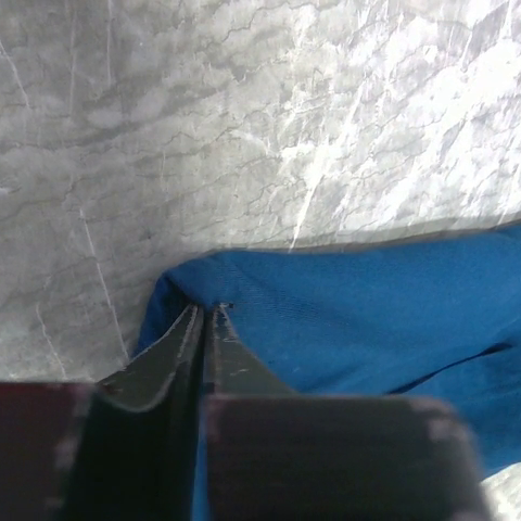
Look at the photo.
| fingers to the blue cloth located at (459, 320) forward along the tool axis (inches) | 1.3 |
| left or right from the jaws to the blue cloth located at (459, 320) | right |
